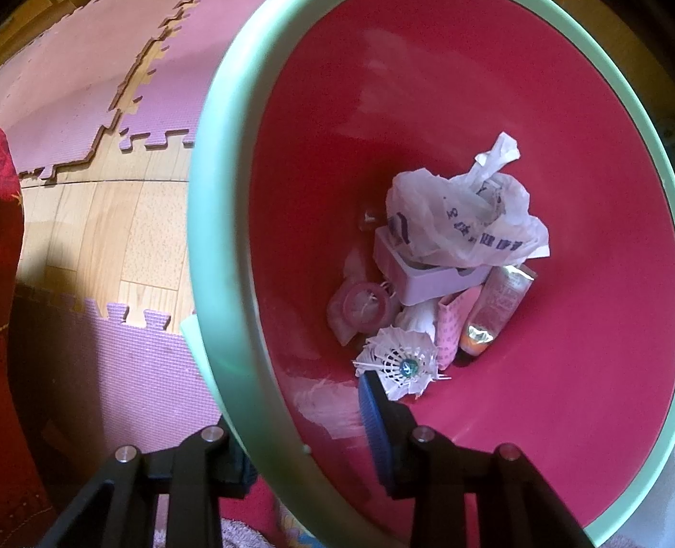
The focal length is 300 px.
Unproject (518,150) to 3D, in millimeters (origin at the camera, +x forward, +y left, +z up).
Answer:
(166, -128, 90)

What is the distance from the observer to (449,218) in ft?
0.607

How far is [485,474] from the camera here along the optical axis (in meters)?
0.061

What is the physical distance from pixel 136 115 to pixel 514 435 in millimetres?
536

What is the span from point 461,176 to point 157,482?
0.240 m

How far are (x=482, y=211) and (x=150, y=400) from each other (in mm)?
372

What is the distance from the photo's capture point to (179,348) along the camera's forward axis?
27.6 centimetres

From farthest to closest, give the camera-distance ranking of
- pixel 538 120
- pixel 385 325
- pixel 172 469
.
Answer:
pixel 385 325
pixel 538 120
pixel 172 469

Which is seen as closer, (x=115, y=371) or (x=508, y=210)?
(x=508, y=210)

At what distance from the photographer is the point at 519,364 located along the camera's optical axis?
197 millimetres

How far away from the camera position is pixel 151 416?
0.861 ft

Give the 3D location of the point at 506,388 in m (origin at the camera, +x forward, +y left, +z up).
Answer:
(0.189, -0.134, -0.085)

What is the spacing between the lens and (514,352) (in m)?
0.209

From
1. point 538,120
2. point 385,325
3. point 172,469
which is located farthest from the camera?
point 385,325

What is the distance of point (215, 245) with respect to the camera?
4.7 cm

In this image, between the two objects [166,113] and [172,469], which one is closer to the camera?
[172,469]

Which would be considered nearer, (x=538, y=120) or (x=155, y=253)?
(x=538, y=120)

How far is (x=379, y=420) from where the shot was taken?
0.084m

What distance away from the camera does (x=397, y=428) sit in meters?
0.079

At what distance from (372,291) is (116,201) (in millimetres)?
326

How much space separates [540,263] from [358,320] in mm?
173

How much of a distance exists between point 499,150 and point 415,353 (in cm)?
16.6

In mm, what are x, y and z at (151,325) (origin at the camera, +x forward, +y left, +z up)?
(275, 206, -54)
